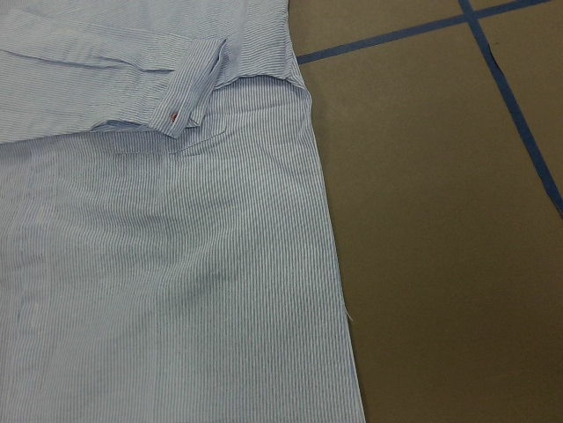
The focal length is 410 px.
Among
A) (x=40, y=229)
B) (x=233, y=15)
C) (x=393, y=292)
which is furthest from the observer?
(x=233, y=15)

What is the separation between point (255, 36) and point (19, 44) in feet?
0.905

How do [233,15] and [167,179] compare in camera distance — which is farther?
[233,15]

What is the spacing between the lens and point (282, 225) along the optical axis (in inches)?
13.79

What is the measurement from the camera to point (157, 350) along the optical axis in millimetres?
328

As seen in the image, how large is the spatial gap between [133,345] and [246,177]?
17.0cm

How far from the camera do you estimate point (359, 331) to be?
0.318 meters

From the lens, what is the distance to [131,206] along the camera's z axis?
370 mm

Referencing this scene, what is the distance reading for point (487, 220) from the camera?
333 millimetres

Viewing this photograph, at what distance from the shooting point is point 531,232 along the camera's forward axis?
12.84 inches

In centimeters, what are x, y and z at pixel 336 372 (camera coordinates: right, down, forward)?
(4.1, 12.3, 30.8)

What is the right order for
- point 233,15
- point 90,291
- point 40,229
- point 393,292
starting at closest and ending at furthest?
point 393,292
point 90,291
point 40,229
point 233,15

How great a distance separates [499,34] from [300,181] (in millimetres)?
240

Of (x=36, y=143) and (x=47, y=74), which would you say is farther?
(x=47, y=74)

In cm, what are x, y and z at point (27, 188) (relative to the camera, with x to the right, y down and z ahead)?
(-24.5, -2.1, 39.0)

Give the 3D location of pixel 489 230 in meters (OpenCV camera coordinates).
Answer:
(0.168, 0.016, 0.330)

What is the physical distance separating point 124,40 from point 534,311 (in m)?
0.464

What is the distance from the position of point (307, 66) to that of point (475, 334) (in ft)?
0.926

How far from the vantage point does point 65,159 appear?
395 millimetres

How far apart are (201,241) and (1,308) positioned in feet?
0.607

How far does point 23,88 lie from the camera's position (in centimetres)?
43.1

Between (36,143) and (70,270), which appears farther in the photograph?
(36,143)

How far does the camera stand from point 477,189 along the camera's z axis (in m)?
0.342
